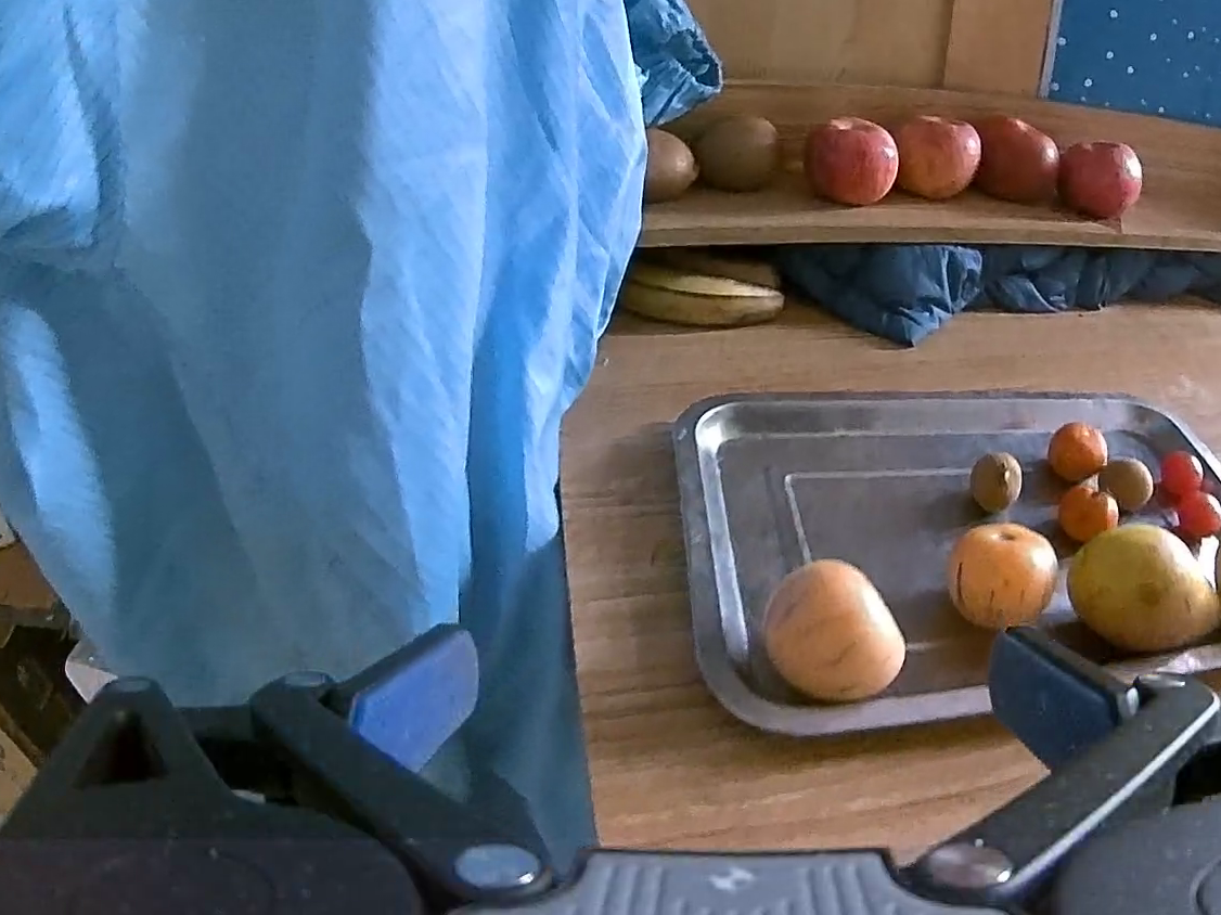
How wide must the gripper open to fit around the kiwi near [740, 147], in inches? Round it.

Best guess: 2 inches.

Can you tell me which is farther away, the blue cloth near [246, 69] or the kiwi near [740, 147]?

The kiwi, by depth.

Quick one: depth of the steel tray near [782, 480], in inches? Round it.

Depth: 15 inches.

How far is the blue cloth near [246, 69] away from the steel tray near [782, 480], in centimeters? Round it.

Approximately 29 centimeters.

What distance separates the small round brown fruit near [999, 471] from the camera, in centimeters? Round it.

Looks like 36 centimeters.

